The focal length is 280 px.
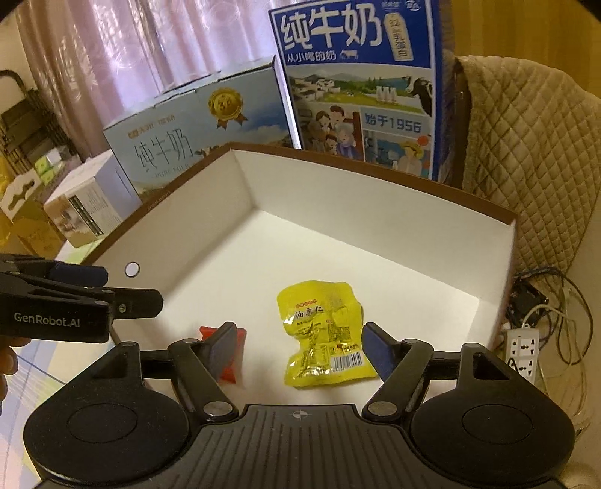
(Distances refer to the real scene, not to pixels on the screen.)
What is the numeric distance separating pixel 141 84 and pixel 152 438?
1.589m

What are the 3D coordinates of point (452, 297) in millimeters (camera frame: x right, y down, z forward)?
(156, 39, 258)

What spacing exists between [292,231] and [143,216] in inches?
7.53

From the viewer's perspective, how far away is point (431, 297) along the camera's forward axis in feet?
0.869

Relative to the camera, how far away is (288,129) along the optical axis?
13.98 inches

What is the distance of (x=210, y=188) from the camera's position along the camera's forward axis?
345 millimetres

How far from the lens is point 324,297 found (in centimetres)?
26.9

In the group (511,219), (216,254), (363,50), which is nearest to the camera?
(511,219)

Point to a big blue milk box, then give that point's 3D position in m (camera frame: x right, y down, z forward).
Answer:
[361,94], at (0.076, -0.206, 0.302)

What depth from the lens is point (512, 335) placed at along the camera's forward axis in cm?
41.6

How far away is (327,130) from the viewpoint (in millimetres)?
378

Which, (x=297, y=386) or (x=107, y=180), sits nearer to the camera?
(x=297, y=386)

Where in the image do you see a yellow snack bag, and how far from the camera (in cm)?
[323, 339], 24.5 cm

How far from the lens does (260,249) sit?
363 mm

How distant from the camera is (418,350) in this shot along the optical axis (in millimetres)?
86

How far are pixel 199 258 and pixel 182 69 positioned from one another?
1.185 metres

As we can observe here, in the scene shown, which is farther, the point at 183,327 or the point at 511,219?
the point at 183,327

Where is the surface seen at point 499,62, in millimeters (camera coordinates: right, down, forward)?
(306, -303, 266)

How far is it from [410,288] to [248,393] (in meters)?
0.193
